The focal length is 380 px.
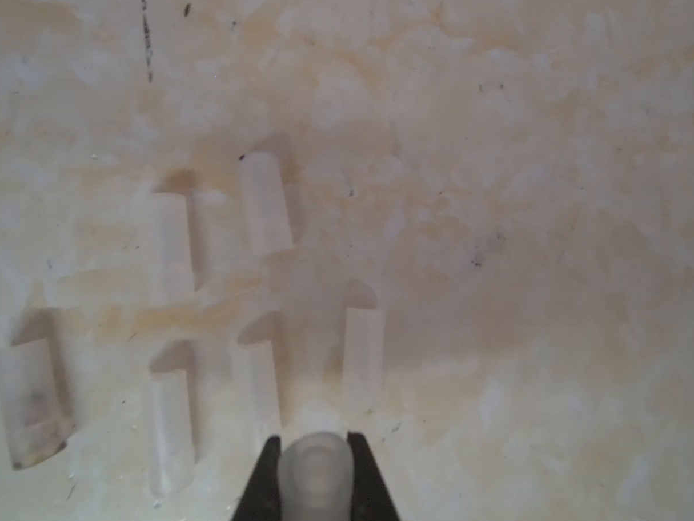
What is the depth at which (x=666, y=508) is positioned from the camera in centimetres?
20.0

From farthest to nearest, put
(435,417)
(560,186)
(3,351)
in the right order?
1. (560,186)
2. (435,417)
3. (3,351)

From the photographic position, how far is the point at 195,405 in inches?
5.61

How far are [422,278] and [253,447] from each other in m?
0.094

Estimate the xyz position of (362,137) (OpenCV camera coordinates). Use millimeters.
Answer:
(6, -50, 165)

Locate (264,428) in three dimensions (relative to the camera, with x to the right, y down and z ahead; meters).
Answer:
(-0.032, 0.060, 0.149)

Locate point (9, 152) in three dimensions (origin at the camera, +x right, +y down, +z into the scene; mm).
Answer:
(-122, -36, 128)

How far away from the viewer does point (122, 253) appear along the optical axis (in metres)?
0.137

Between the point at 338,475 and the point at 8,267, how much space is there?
13.4 centimetres

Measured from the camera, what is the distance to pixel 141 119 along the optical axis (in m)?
0.141

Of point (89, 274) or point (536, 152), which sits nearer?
point (89, 274)

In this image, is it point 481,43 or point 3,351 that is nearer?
point 3,351

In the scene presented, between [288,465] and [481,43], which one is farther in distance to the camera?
[481,43]

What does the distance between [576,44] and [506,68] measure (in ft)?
0.144

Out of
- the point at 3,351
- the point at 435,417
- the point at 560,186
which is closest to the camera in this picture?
the point at 3,351

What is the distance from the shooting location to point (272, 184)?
0.485ft

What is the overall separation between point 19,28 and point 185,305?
11.4 centimetres

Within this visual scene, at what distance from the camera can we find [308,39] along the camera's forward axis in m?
0.160

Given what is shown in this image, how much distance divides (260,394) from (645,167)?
0.214 meters

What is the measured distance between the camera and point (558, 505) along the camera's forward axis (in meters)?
0.184

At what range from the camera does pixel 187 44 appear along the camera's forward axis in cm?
14.6

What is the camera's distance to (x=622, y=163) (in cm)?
20.3

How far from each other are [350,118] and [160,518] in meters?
0.162
